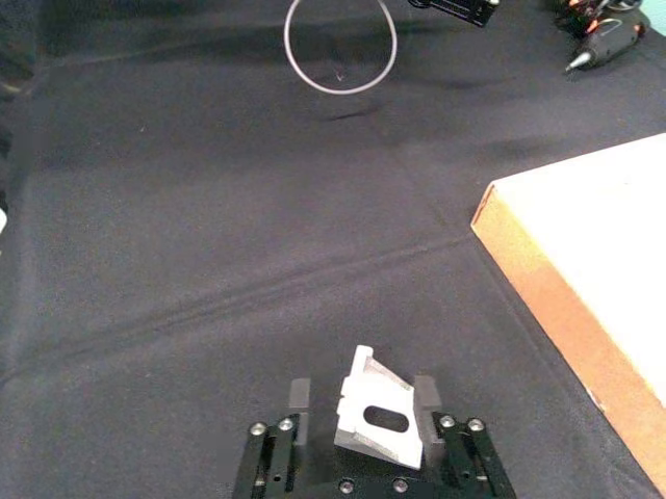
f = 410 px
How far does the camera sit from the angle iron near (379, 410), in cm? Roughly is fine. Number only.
19
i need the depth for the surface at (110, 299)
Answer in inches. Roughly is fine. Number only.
9
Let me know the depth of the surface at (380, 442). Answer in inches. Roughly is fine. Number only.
7
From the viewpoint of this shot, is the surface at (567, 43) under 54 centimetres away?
yes
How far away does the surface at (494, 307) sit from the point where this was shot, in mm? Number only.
233
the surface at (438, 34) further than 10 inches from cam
yes
